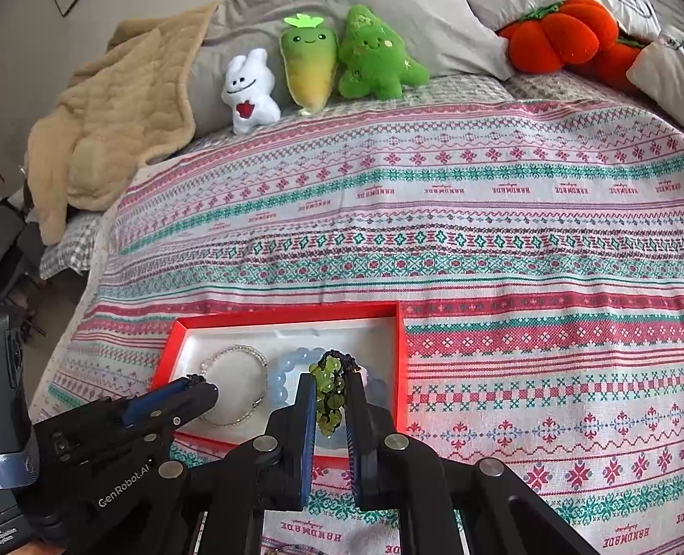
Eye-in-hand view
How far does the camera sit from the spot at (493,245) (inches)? 9.3
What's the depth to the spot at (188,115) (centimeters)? 59.8
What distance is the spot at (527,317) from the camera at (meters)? 0.186
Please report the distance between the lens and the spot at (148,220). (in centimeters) 46.4
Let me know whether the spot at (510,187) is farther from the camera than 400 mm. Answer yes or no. No.
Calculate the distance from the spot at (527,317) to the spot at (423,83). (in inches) 19.4
